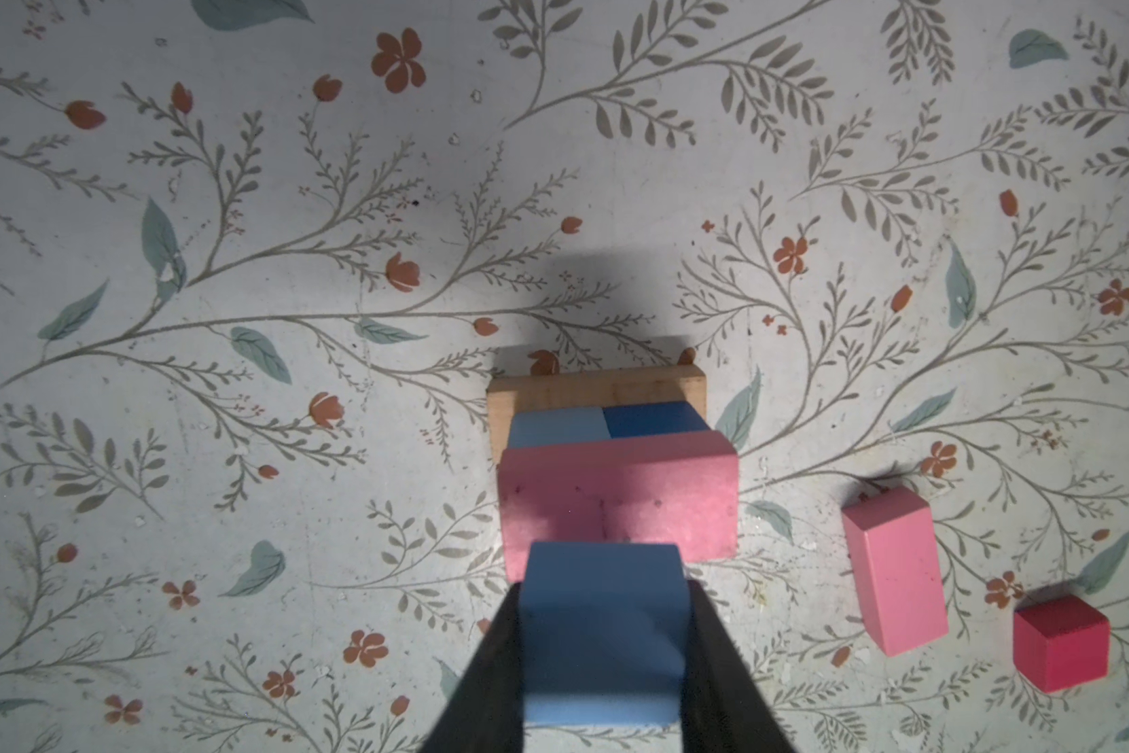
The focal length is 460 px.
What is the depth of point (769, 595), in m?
0.198
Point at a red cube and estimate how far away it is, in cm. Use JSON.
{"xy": [1061, 631], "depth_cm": 20.1}
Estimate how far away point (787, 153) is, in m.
0.159
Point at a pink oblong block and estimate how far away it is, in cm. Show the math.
Position in the image: (635, 489)
Edges: (501, 516), (737, 494)
Size in pixels = sqrt((737 - 501)**2 + (516 - 494)**2) = 237 px
Actual size ~ 5.9 cm
Depth = focal length * actual size / size in pixels = 460 * 5.9 / 237 = 11.5 cm
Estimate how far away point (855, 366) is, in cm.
17.9
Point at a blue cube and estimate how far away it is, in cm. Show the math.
Position in the image: (653, 418)
Edges: (606, 423), (699, 415)
Size in pixels = sqrt((699 - 606)**2 + (423 - 415)**2) = 93 px
Actual size ~ 3.0 cm
Depth = focal length * actual size / size in pixels = 460 * 3.0 / 93 = 14.8 cm
